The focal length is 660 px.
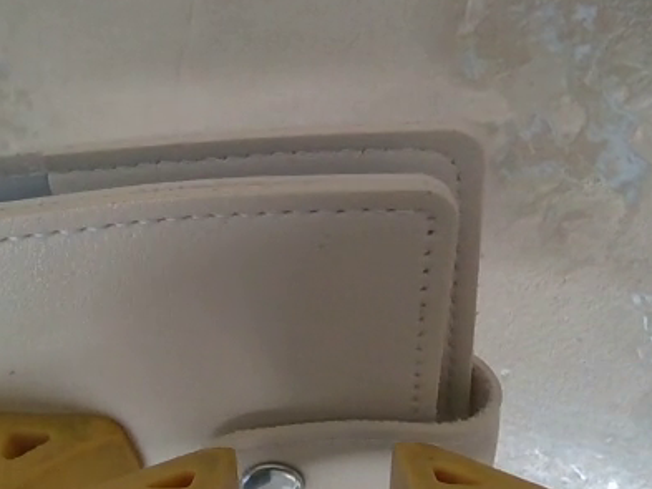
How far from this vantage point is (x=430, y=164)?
79mm

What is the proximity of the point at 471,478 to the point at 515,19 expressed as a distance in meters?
0.15

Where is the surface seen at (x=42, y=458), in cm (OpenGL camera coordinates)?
(-4.0, -3.0, -9.1)

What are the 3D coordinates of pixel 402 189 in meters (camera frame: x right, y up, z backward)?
(0.009, 0.006, -0.075)

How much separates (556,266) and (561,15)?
0.07 meters

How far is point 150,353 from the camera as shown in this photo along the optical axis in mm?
89

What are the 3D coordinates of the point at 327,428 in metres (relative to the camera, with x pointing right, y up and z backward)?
(0.000, -0.026, -0.093)

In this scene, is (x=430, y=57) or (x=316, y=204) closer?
(x=316, y=204)

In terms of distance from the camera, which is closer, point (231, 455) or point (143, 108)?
point (231, 455)

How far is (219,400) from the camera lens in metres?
0.09

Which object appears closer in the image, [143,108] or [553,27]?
[553,27]

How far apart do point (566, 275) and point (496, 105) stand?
5.5 cm

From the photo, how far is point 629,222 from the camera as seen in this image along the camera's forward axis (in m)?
0.18

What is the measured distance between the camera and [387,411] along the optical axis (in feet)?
0.31

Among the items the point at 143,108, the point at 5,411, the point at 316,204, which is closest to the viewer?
the point at 316,204

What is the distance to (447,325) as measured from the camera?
87 mm

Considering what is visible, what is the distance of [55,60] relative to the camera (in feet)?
1.01

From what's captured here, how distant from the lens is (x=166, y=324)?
0.09 meters

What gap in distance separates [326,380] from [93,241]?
0.04 meters

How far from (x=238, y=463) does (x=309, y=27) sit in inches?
6.79

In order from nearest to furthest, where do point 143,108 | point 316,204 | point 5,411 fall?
point 316,204 → point 5,411 → point 143,108

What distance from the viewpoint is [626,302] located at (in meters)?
0.19
